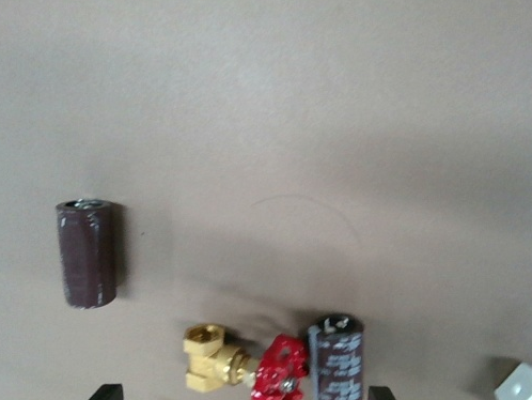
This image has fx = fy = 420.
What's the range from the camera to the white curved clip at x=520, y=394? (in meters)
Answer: Roughly 0.210 m
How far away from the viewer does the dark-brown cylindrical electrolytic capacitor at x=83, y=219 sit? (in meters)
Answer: Roughly 0.236 m
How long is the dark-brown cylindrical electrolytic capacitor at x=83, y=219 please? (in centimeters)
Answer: Roughly 6.6 cm
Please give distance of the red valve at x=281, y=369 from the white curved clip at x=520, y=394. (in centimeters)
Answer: Roughly 12.3 cm
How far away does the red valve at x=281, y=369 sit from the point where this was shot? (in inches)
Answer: Roughly 8.5 in
